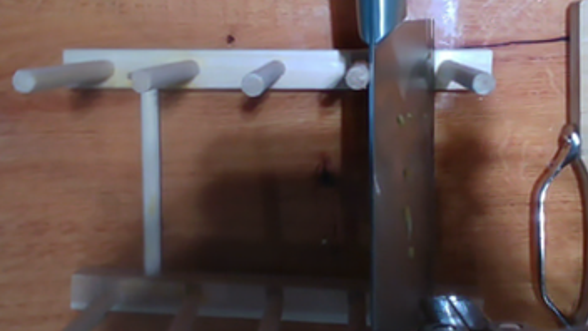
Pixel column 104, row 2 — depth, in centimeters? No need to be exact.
39 cm
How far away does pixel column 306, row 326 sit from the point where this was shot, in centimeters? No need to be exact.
40 cm
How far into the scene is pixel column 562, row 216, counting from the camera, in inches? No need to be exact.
15 in
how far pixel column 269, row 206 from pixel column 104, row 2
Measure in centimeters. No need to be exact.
13 cm
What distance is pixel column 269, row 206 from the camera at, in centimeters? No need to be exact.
40 cm
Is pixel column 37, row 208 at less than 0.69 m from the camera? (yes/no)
yes
